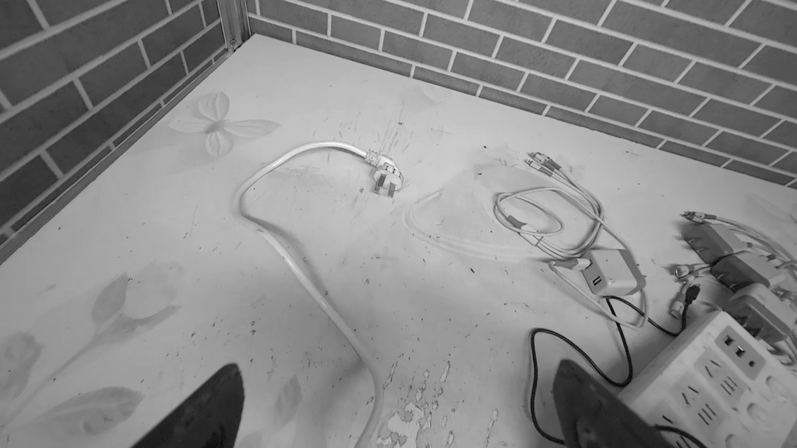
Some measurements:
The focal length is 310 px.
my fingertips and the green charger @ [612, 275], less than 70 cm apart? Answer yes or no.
yes
